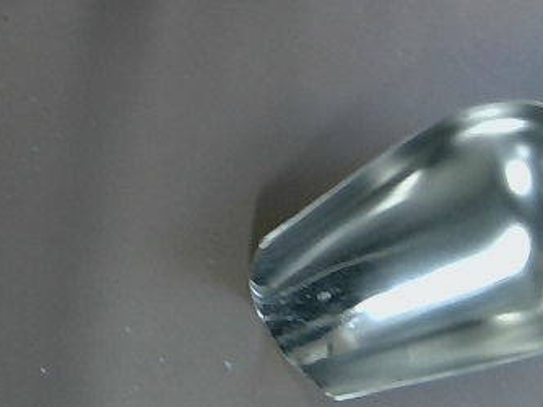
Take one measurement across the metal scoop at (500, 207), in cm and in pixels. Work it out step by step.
Actual size ~ 9.7 cm
Edges: (476, 108), (537, 353)
Size in the image = sqrt((537 - 476)**2 + (353 - 108)**2) = 252 px
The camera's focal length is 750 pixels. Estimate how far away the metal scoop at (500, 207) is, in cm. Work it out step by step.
Depth = focal length * actual size / size in the image = 750 * 9.7 / 252 = 28.9 cm
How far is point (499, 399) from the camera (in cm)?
31.6
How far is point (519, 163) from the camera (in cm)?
28.7
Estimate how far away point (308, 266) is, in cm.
29.9
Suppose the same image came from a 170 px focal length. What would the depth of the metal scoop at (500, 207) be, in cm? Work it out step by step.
Depth = focal length * actual size / size in the image = 170 * 9.7 / 252 = 6.5 cm
